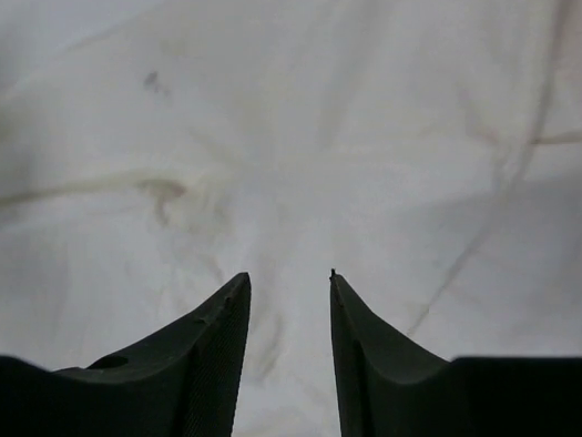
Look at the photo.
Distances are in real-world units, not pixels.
> Straight-line distance, point column 359, row 189 to point column 94, row 272?
The distance is about 23.7 centimetres.
> Give the depth of point column 94, row 272 relative to the camera.
Close to 36.1 centimetres.
> Which one is deeper in the image, point column 1, row 197 or point column 358, row 83?
Looks like point column 1, row 197.
> What's the distance between point column 1, row 197 and point column 11, row 189?
That's roughly 1.8 centimetres.
> If I'm looking through this camera, how far away is point column 228, row 261?
I'd estimate 30.0 centimetres.
